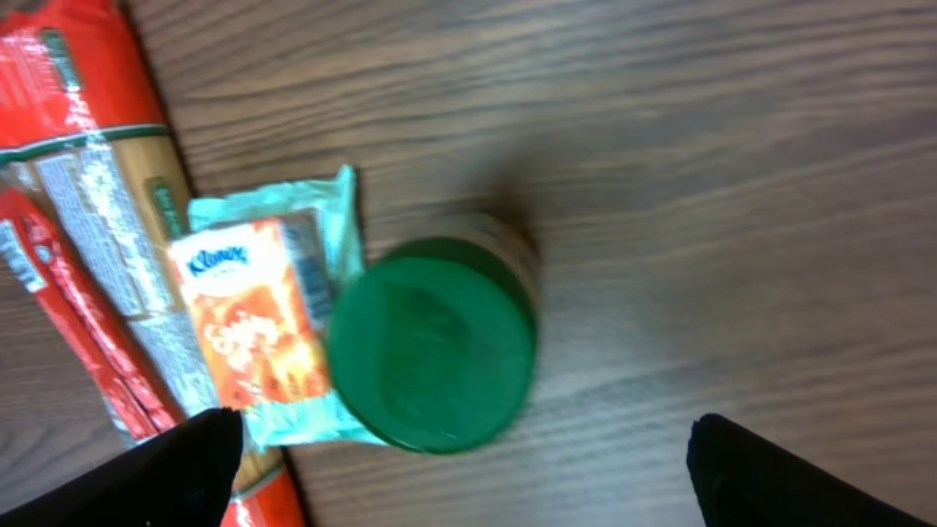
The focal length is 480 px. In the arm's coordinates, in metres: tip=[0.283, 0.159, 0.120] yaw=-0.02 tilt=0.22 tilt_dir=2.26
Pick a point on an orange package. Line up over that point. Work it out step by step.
Orange package: pixel (245, 265)
Spot straight below the gripper: (486, 346)
Gap right in the image: about -0.097 m
Gap up in the image: about 0.009 m
Image right, in the arm's axes = (cos(yaw), sin(yaw)) = (cos(-0.02), sin(-0.02)) = (1.000, -0.020)
Image up, in the arm's axes = (-sin(yaw), cos(yaw)) = (0.020, 1.000)
Move = gap right * image right + gap up * image up = -0.097 * (1.000, -0.020) + 0.009 * (0.020, 1.000) = (-0.097, 0.011) m
Target = tip + move = (0.283, 0.159) + (-0.097, 0.011) = (0.186, 0.170) m
Distance to move = sqrt((-0.097)^2 + 0.011^2) = 0.098 m
Lined up already (within 0.02 m)? 0.098 >= 0.02, so no
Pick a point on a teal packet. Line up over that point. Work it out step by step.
Teal packet: pixel (319, 198)
Spot straight below the gripper: (486, 346)
Gap right in the image: about -0.083 m
Gap up in the image: about 0.030 m
Image right, in the arm's axes = (cos(yaw), sin(yaw)) = (cos(-0.02), sin(-0.02)) = (1.000, -0.020)
Image up, in the arm's axes = (-sin(yaw), cos(yaw)) = (0.020, 1.000)
Move = gap right * image right + gap up * image up = -0.083 * (1.000, -0.020) + 0.030 * (0.020, 1.000) = (-0.082, 0.032) m
Target = tip + move = (0.283, 0.159) + (-0.082, 0.032) = (0.201, 0.191) m
Distance to move = sqrt((-0.082)^2 + 0.032^2) = 0.088 m
Lined up already (within 0.02 m)? 0.088 >= 0.02, so no
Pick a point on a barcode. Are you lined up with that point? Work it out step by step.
Barcode: pixel (31, 283)
Spot straight below the gripper: (486, 346)
Gap right in the image: about -0.207 m
Gap up in the image: about -0.007 m (as if seen from straight overhead; perspective puts the point's pixel above the landing spot)
Image right, in the arm's axes = (cos(yaw), sin(yaw)) = (cos(-0.02), sin(-0.02)) = (1.000, -0.020)
Image up, in the arm's axes = (-sin(yaw), cos(yaw)) = (0.020, 1.000)
Move = gap right * image right + gap up * image up = -0.207 * (1.000, -0.020) + (-0.007) * (0.020, 1.000) = (-0.207, -0.003) m
Target = tip + move = (0.283, 0.159) + (-0.207, -0.003) = (0.076, 0.156) m
Distance to move = sqrt((-0.207)^2 + (-0.003)^2) = 0.207 m
Lined up (within 0.02 m)? 0.207 >= 0.02, so no
